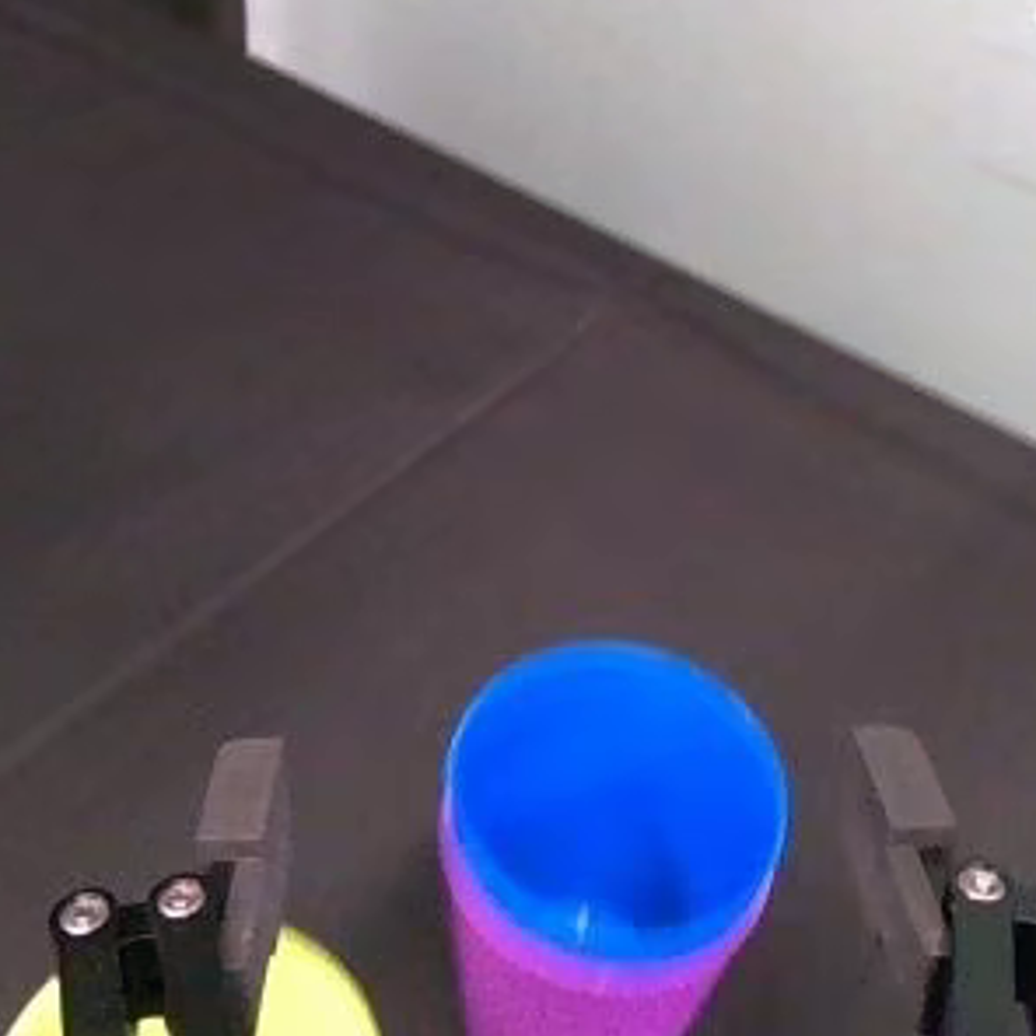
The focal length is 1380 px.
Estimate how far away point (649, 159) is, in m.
0.898
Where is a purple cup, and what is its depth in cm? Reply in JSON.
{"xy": [610, 782], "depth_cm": 30.0}
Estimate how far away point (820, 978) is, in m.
0.326
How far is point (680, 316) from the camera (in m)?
0.536
